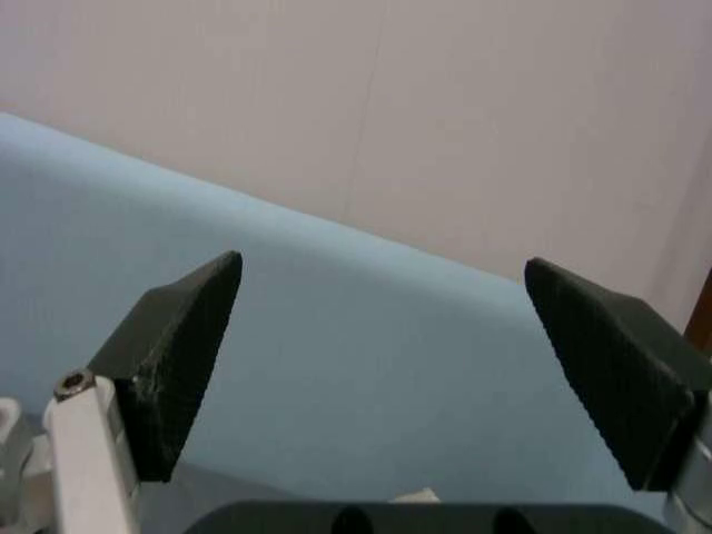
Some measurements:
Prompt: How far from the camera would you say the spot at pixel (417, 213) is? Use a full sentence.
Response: The distance from the camera to the spot at pixel (417, 213) comes out to 76.7 cm.

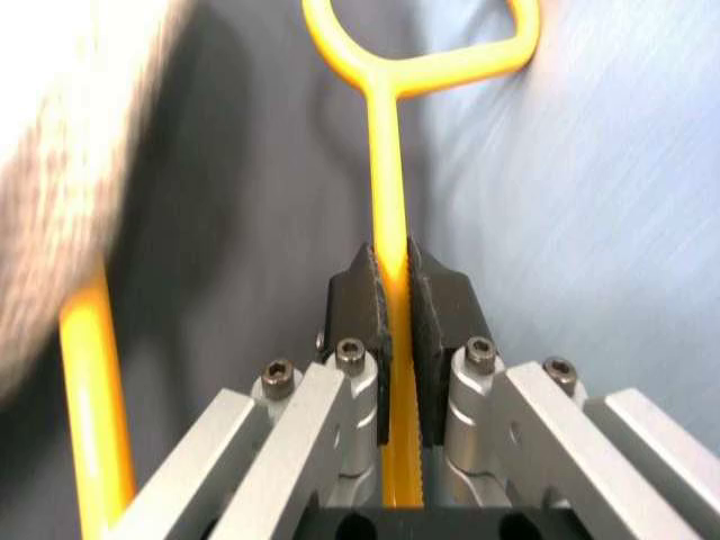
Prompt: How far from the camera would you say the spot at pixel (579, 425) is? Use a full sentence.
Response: The distance from the camera to the spot at pixel (579, 425) comes out to 6.2 cm.

